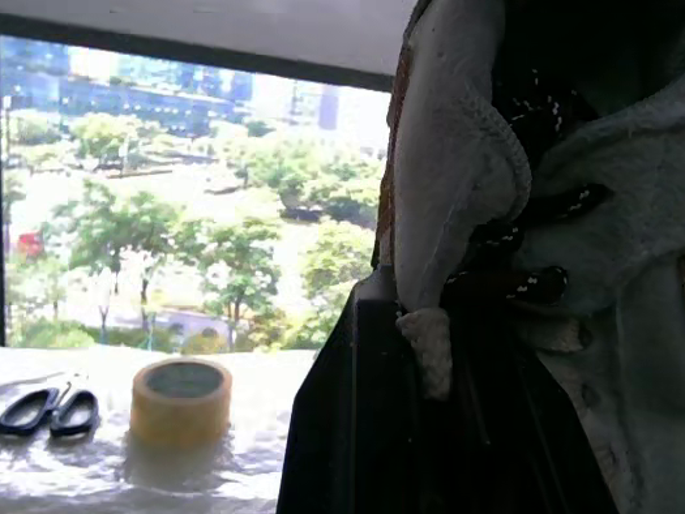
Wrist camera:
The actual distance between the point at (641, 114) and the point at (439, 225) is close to 3.8 cm.
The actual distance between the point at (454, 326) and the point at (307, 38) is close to 89.3 cm.
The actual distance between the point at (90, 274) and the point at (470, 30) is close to 109.1 cm.
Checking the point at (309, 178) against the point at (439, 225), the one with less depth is the point at (439, 225).
